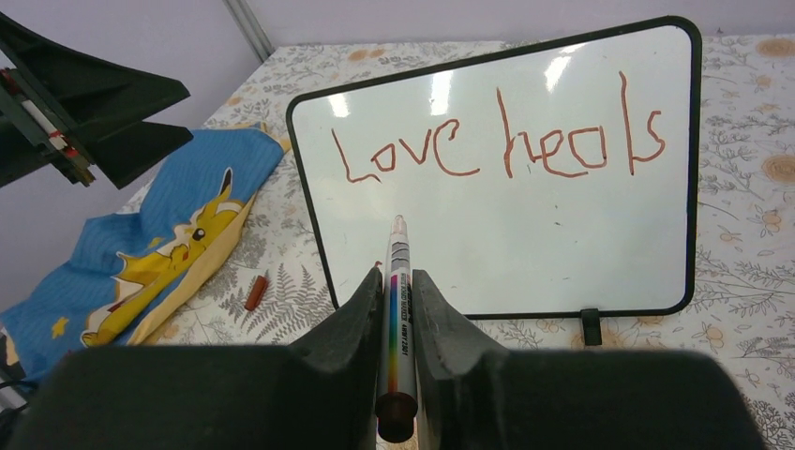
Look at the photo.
Query: Tell me the width of the whiteboard in the real world. Use cm.
Result: 20.8
Query: What's your best estimate of how long the whiteboard is, in cm?
Result: 29.7
Query: What depth does the camera see the marker @ column 396, row 402 at, in cm?
Result: 9.2
